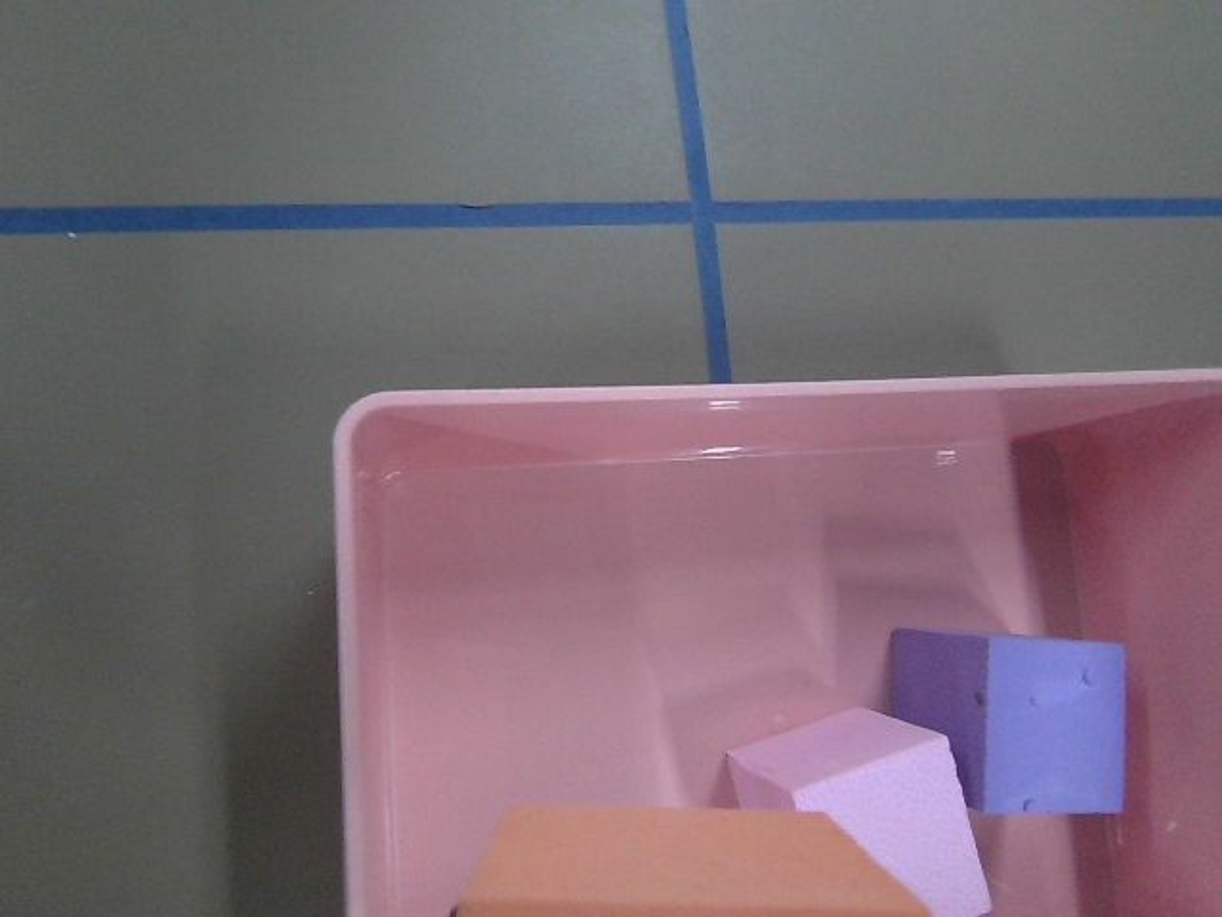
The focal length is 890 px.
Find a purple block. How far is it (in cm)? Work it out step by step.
Location: (1028, 707)
Endpoints: (1008, 635), (1008, 810)
Apparent span = 810 - 635 = 175 px
Physical span: about 5.9 cm
Depth = focal length * physical span / apparent span = 890 * 5.9 / 175 = 30.0 cm
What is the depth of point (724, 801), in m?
0.335
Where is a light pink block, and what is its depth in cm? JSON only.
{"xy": [867, 768], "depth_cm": 28.9}
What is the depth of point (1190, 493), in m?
0.333
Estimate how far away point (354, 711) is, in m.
0.210
